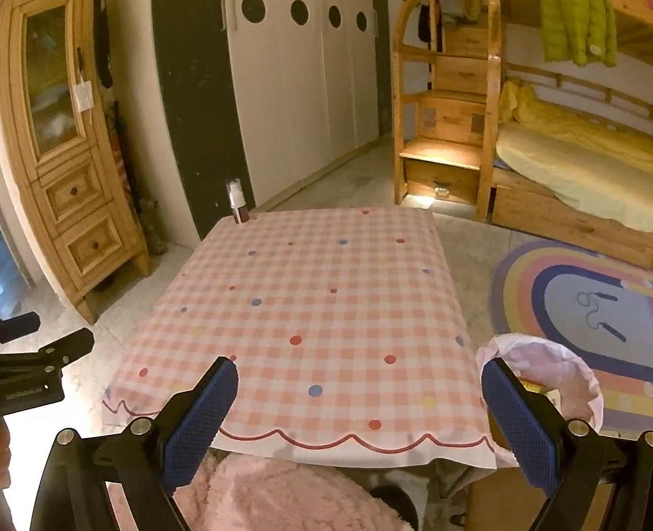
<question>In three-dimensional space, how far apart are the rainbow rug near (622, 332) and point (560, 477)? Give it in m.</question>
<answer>1.185</answer>
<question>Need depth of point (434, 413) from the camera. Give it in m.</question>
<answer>0.265</answer>
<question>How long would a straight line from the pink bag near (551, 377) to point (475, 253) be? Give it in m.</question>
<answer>0.778</answer>
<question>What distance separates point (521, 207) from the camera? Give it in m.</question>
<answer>1.197</answer>
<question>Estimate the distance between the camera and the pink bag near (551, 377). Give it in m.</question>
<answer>0.464</answer>
